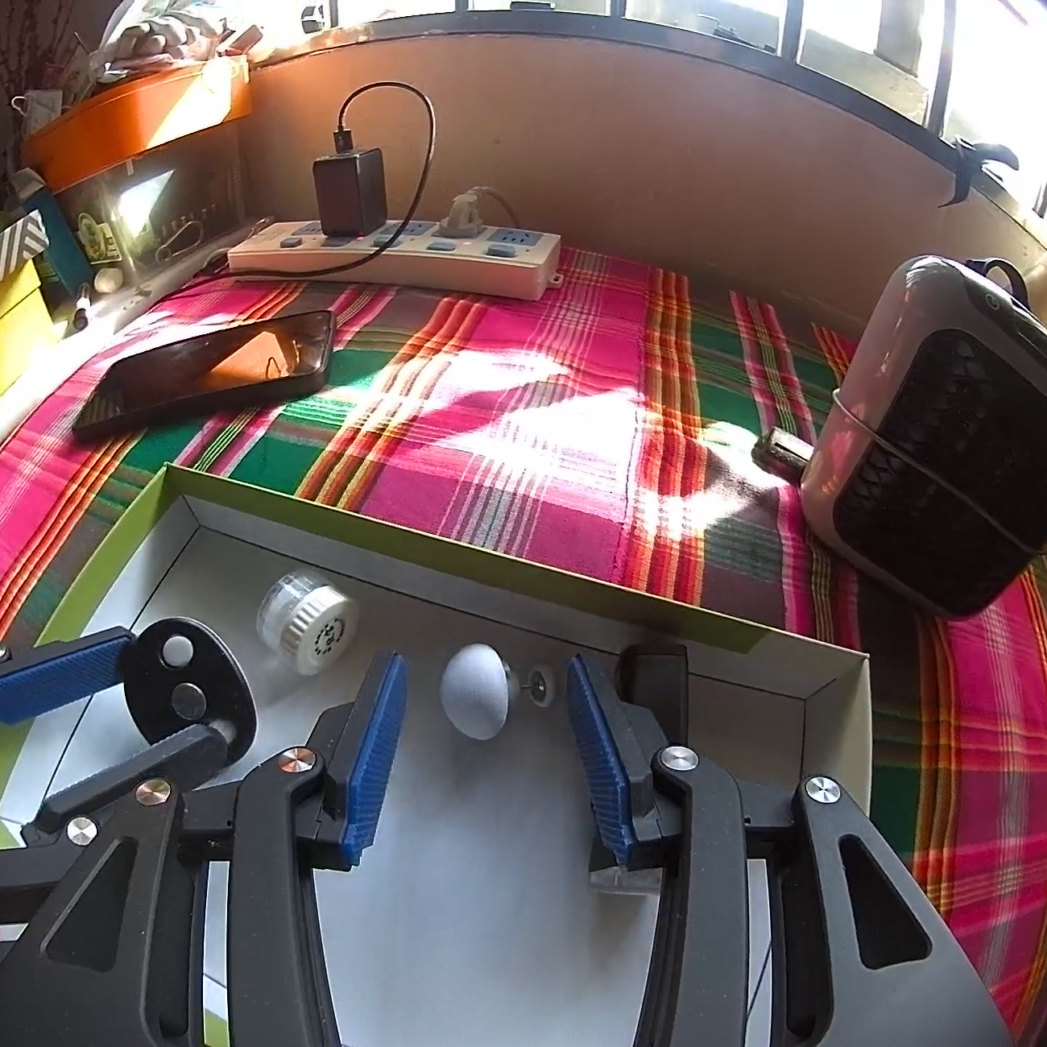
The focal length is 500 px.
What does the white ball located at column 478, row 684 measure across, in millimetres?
19
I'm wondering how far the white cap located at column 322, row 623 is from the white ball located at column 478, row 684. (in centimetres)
4.6
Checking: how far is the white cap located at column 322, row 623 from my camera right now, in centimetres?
13.0
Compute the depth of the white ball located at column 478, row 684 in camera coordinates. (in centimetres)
12.1
